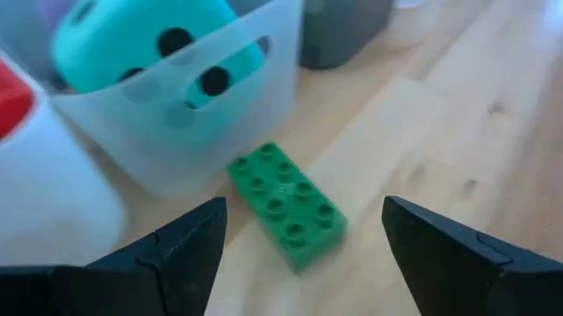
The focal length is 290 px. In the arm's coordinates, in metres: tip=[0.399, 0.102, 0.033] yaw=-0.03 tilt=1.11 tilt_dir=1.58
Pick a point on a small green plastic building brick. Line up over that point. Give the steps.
Small green plastic building brick: pixel (288, 204)
Where the gripper would land: (310, 233)
Offset right in the image ≈ -0.009 m
Offset up in the image ≈ 0.014 m
Image right, in the arm's axes = (cos(yaw), sin(yaw)) = (cos(-0.03), sin(-0.03)) = (1.000, -0.030)
Image up, in the arm's axes = (-sin(yaw), cos(yaw)) = (0.030, 1.000)
Move = offset right × image right + offset up × image up = -0.009 × (1.000, -0.030) + 0.014 × (0.030, 1.000) = (-0.009, 0.014) m
Target = tip + move = (0.399, 0.102) + (-0.009, 0.014) = (0.390, 0.116) m
Distance to move = √((-0.009)² + 0.014²) = 0.017 m
Lined up already (within 0.02 m)? 0.017 < 0.02, so yes
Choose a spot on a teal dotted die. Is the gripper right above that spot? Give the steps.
Teal dotted die: pixel (150, 44)
Where the gripper would land: (310, 233)
Offset right in the image ≈ -0.063 m
Offset up in the image ≈ 0.057 m
Image right, in the arm's axes = (cos(yaw), sin(yaw)) = (cos(-0.03), sin(-0.03)) = (1.000, -0.030)
Image up, in the arm's axes = (-sin(yaw), cos(yaw)) = (0.030, 1.000)
Move = offset right × image right + offset up × image up = -0.063 × (1.000, -0.030) + 0.057 × (0.030, 1.000) = (-0.061, 0.059) m
Target = tip + move = (0.399, 0.102) + (-0.061, 0.059) = (0.338, 0.161) m
Distance to move = √((-0.061)² + 0.059²) = 0.085 m
Lined up (within 0.02 m)? 0.085 ≥ 0.02, so no
